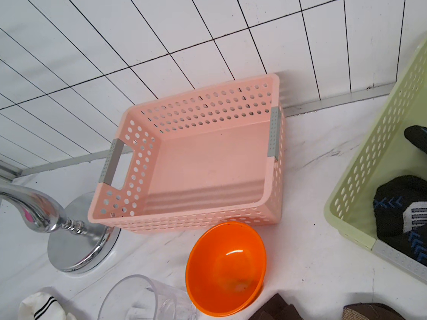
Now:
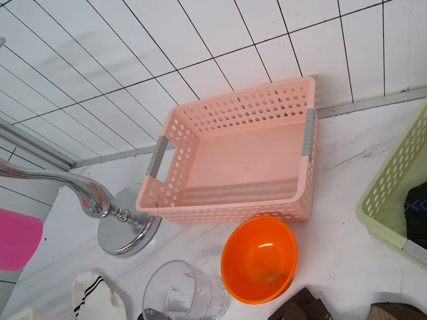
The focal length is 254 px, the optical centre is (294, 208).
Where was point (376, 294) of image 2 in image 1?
[349, 295]
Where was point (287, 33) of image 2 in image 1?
[247, 27]
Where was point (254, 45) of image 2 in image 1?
[213, 40]
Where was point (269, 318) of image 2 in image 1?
out of view
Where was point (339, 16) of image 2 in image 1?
[300, 10]
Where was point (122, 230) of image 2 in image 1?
[77, 243]
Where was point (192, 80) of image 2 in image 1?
[147, 78]
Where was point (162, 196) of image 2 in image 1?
[120, 205]
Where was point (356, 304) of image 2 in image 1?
[329, 307]
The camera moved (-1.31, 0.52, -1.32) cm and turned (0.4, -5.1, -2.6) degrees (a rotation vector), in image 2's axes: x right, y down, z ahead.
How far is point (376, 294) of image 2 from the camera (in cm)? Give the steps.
In image 1: (349, 295)
Lens distortion: small, but non-square pixels can throw off triangulation
Depth ≈ 32.6 cm
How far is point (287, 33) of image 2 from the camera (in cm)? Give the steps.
In image 1: (247, 27)
Lens distortion: small, but non-square pixels can throw off triangulation
Depth ≈ 38.4 cm
